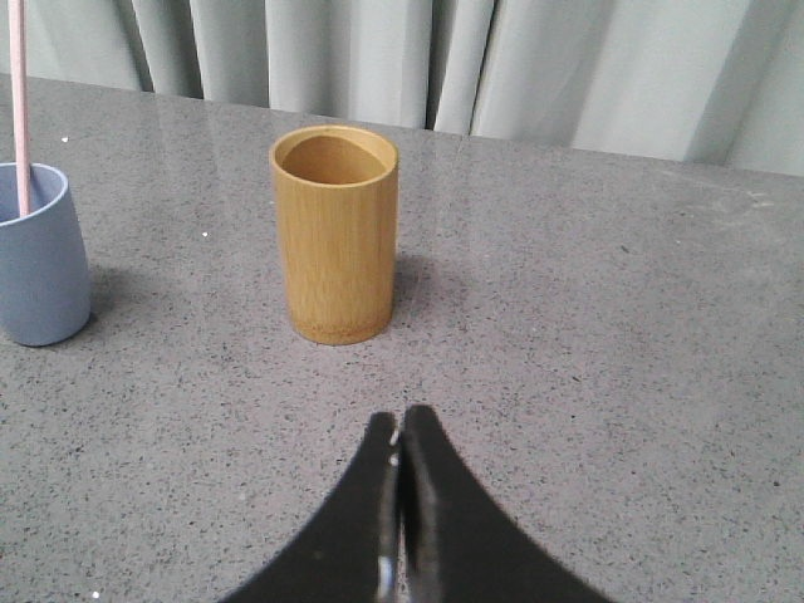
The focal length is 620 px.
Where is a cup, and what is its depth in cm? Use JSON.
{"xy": [336, 187], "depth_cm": 35.2}
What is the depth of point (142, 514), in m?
0.33
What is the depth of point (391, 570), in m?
0.07
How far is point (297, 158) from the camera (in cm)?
40.9
